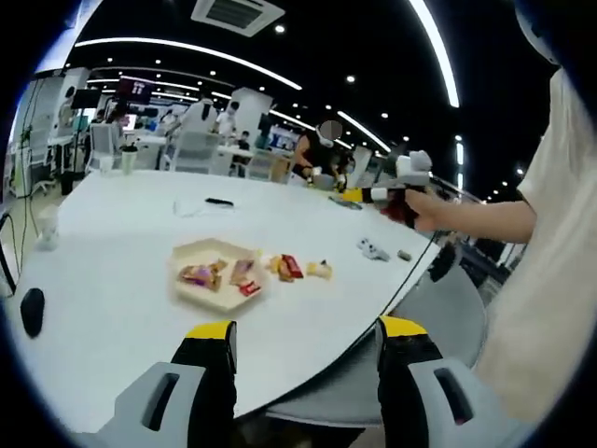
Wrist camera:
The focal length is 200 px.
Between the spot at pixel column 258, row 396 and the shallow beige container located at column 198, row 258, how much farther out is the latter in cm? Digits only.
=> 21.2
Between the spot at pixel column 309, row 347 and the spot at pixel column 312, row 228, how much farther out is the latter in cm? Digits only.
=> 54.7
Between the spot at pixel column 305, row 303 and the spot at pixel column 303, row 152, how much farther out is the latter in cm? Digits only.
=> 140.4
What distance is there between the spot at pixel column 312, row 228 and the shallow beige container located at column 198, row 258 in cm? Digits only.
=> 53.0
